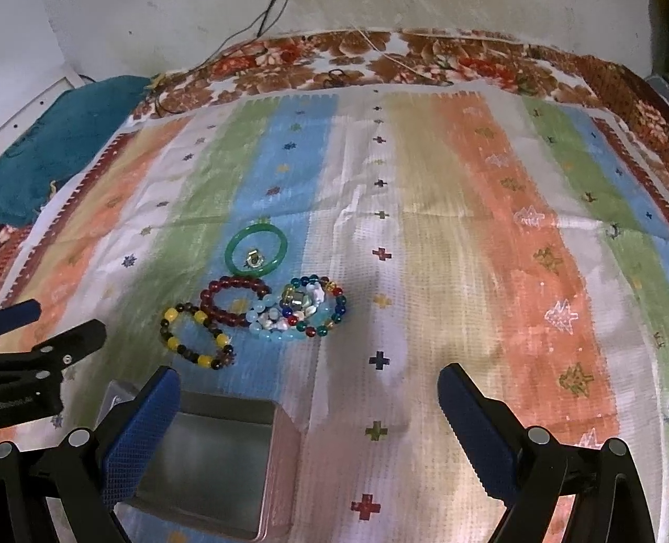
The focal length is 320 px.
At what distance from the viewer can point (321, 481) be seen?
0.197 meters

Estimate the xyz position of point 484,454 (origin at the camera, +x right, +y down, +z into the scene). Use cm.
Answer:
(4.4, 5.1, 7.4)

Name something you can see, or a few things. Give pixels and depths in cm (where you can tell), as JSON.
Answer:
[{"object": "open grey metal tin", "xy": [215, 464], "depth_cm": 21.1}, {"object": "bangle", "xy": [257, 250]}]

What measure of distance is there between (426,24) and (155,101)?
811mm

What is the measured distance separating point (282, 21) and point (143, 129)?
0.503 m

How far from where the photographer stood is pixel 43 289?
14.23 inches

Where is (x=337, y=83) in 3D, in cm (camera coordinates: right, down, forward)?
(1.3, -42.5, 64.1)

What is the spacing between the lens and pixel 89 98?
0.645 meters

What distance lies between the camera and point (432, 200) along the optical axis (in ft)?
1.198

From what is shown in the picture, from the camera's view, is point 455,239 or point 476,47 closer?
point 455,239

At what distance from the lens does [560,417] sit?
0.659ft

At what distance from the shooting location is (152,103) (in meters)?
0.744

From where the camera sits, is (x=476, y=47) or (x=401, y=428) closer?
(x=401, y=428)

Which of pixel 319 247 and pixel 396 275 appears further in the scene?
pixel 319 247

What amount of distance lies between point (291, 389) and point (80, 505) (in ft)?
0.727

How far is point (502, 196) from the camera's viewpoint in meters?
0.364

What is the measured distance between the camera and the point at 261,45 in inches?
30.16

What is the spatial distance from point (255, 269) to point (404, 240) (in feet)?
0.529
